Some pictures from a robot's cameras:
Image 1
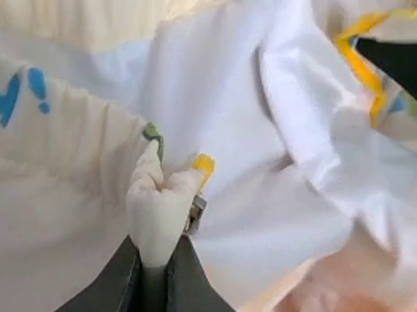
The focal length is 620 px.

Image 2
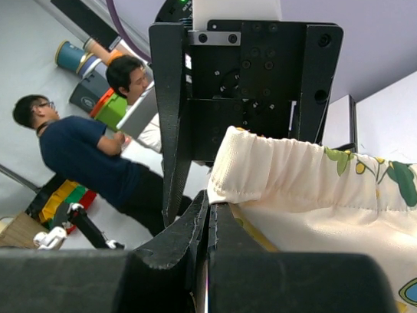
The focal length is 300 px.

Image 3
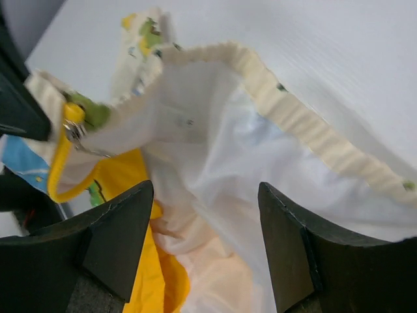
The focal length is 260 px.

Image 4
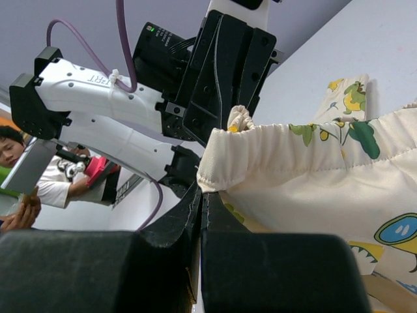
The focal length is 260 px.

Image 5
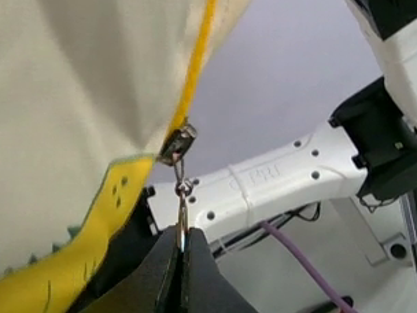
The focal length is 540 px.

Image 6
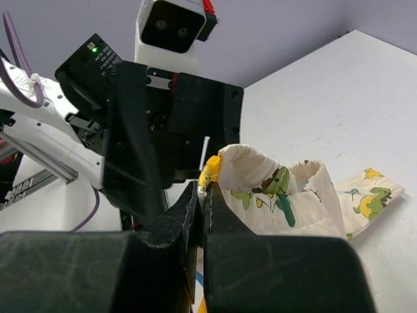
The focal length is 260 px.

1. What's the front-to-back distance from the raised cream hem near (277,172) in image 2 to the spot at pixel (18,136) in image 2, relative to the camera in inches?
89.4 in
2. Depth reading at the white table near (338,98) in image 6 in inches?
24.1 in
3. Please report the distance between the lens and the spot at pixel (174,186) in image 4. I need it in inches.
20.2 in
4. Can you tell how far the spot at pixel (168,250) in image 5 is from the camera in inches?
4.8 in
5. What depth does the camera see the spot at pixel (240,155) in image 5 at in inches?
31.1 in
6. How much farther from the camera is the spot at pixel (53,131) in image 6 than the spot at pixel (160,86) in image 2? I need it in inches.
10.9 in
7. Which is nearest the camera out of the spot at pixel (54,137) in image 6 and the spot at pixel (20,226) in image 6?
the spot at pixel (54,137) in image 6
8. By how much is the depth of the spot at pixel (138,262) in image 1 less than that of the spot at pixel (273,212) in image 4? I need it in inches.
1.0 in
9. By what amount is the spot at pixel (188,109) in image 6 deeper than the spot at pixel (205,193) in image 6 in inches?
3.6 in
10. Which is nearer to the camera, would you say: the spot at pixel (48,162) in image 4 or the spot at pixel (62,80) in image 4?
the spot at pixel (62,80) in image 4
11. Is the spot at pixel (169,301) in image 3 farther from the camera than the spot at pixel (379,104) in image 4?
no
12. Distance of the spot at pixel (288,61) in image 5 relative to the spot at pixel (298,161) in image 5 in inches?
10.9 in
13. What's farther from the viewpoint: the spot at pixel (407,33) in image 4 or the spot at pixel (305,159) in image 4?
the spot at pixel (407,33) in image 4
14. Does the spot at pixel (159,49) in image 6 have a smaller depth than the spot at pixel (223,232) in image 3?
yes
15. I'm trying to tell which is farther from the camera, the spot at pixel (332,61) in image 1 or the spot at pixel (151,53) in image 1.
the spot at pixel (332,61) in image 1
